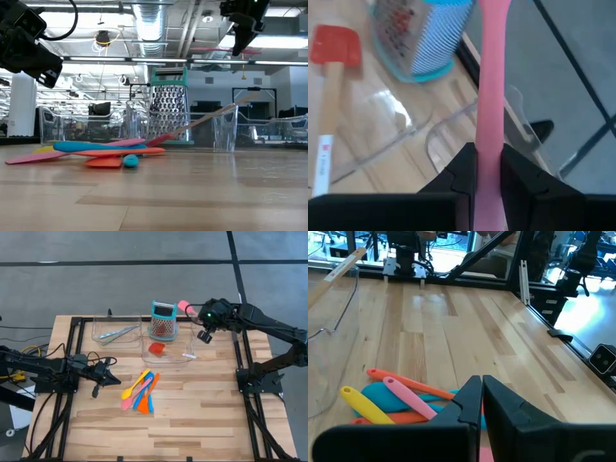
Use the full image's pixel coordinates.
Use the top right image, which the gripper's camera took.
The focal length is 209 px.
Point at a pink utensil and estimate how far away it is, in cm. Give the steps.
Position in the image: (490, 96)
Edges: (477, 115), (503, 115)
Apparent size = 503 - 477 = 26 px
Real size ≈ 1.2 cm
Depth = focal length · real size / apparent size = 209 · 1.2 / 26 = 9.6 cm
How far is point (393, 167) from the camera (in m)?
0.34
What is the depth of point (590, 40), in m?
1.77
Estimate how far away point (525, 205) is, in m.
0.06
